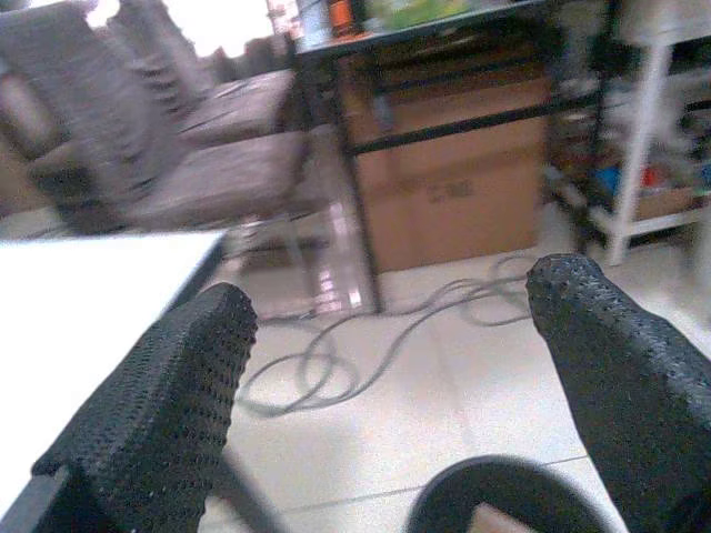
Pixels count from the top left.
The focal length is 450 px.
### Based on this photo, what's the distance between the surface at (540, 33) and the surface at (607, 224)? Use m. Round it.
Roughly 0.53 m.

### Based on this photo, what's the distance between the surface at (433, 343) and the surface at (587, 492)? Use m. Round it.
Roughly 0.45 m.

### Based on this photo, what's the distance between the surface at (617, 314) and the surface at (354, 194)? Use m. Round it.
Roughly 1.00 m.

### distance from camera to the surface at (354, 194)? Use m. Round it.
Close to 1.06 m.

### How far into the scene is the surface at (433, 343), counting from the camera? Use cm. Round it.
Somewhere near 112 cm.

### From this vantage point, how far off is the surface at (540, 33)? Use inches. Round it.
The depth is 40 in.

